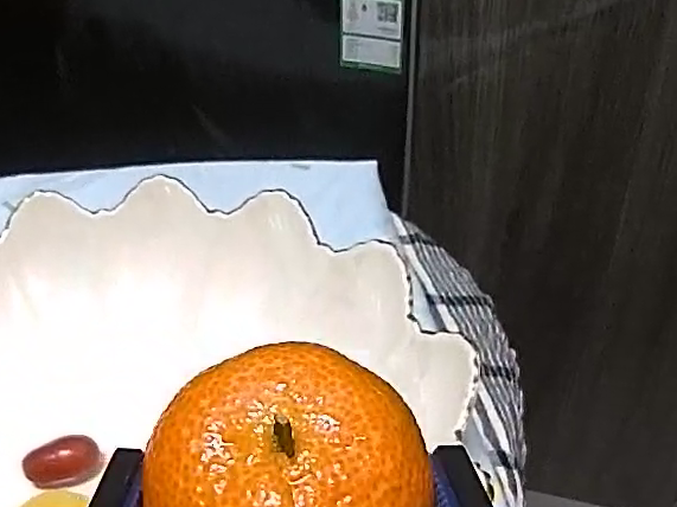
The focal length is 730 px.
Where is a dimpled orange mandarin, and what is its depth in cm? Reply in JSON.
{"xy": [286, 486], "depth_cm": 9.4}
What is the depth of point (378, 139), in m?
0.525
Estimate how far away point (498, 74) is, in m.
0.458
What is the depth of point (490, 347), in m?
0.346
